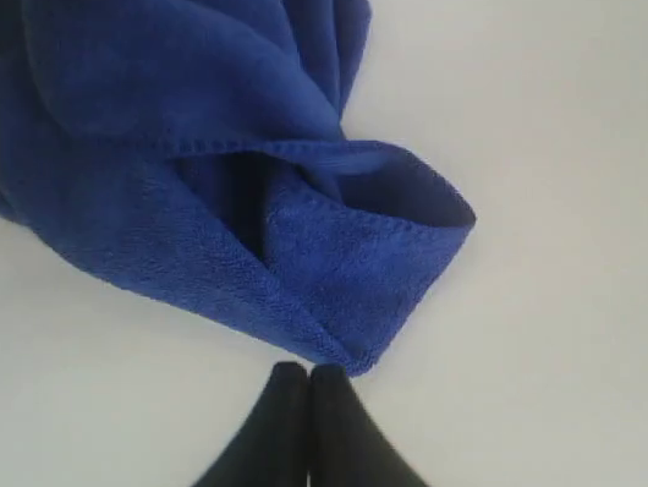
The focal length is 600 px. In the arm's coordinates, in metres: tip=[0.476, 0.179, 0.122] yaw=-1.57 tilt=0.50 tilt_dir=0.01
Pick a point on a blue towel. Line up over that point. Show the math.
Blue towel: pixel (253, 192)
Going straight down, the gripper lands at: (299, 375)
Gap right in the picture: about -0.020 m
Gap up in the picture: about 0.070 m
Picture right, in the arm's axes = (cos(yaw), sin(yaw)) = (cos(-1.57), sin(-1.57)) = (0.001, -1.000)
Picture up, in the arm's axes = (-sin(yaw), cos(yaw)) = (1.000, 0.001)
Move = gap right * picture right + gap up * picture up = -0.020 * (0.001, -1.000) + 0.070 * (1.000, 0.001) = (0.070, 0.020) m
Target = tip + move = (0.476, 0.179) + (0.070, 0.020) = (0.546, 0.199) m
Distance to move = sqrt(0.070^2 + 0.020^2) = 0.073 m
Lined up to begin with (within 0.02 m)? 0.073 >= 0.02, so no
